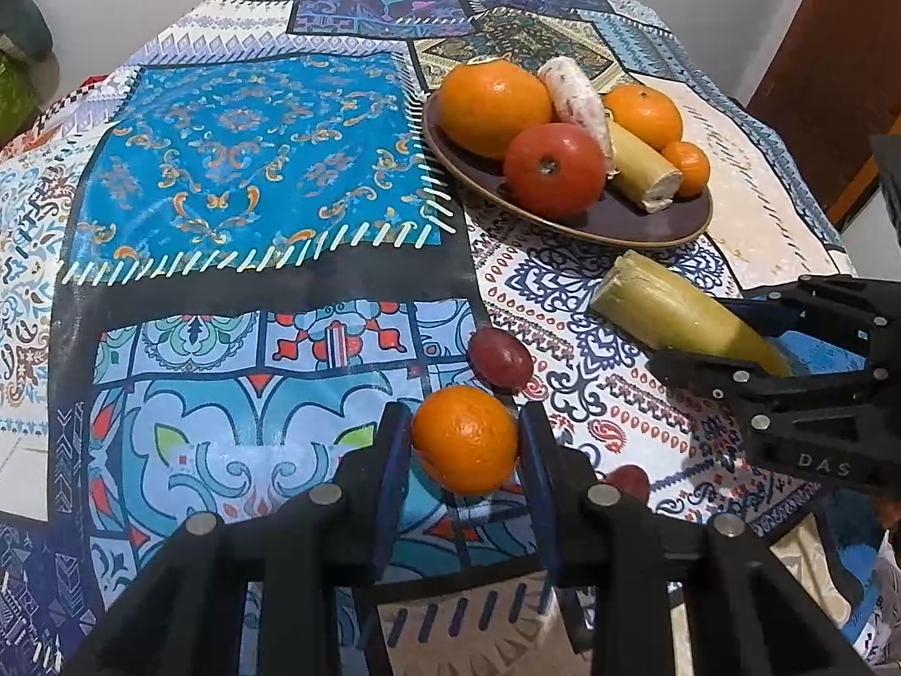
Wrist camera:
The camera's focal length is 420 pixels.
in this photo, which way does the brown plate at pixel (612, 219) have to slide to end up at the patchwork cloth at pixel (235, 254): right or left? Left
If the robot picked up the orange at pixel (464, 434) and set it down at the brown plate at pixel (612, 219), would the object move farther from the camera or closer to the camera? Farther
Considering only the vertical axis of the image, is the orange at pixel (464, 434) down or up from the brown plate at pixel (612, 219)? Down
Is the gripper opening of 3 inches too narrow to fit around the orange at pixel (464, 434)? No
Keeping the orange at pixel (464, 434) where it is, which way must the patchwork cloth at pixel (235, 254) be moved to reach it, right or left? Right
The orange at pixel (464, 434) is staying where it is; to get the patchwork cloth at pixel (235, 254) there, must it go farther from the camera or closer to it? Closer
